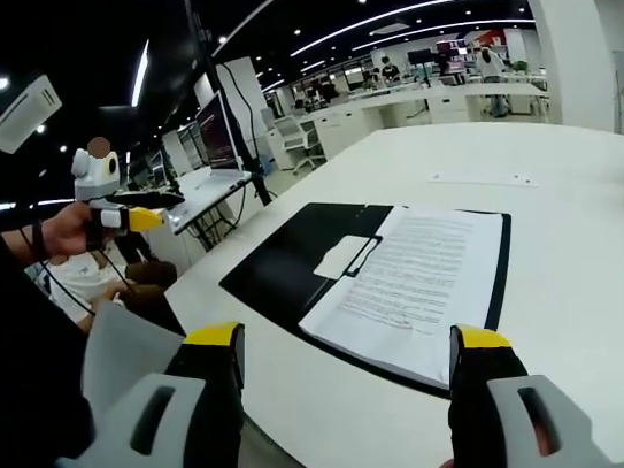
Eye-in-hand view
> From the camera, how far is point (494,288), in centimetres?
~23.3 centimetres
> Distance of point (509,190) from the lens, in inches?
~14.4 inches
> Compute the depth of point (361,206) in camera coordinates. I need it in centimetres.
~53.6 centimetres
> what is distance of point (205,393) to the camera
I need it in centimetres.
~8.1 centimetres
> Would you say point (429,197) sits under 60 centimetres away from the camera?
Yep
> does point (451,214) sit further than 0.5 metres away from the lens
Nope
